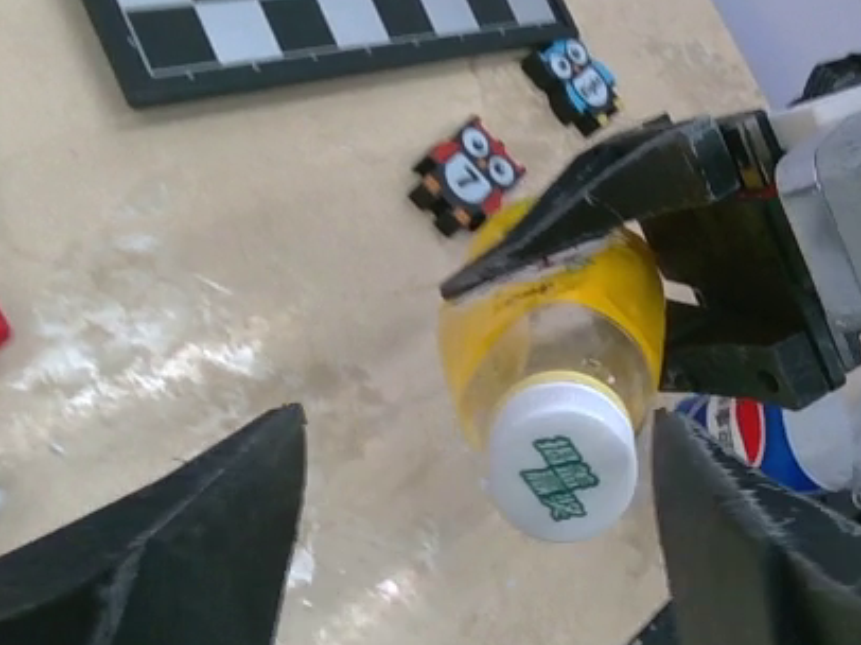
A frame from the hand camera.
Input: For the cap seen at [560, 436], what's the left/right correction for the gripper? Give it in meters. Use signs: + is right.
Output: +0.016
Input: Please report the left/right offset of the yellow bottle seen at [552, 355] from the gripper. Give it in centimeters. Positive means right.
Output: +1.6
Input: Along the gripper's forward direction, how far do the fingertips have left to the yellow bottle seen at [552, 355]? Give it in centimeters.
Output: 3.5
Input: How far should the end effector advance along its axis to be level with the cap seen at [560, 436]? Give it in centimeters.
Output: 0.8
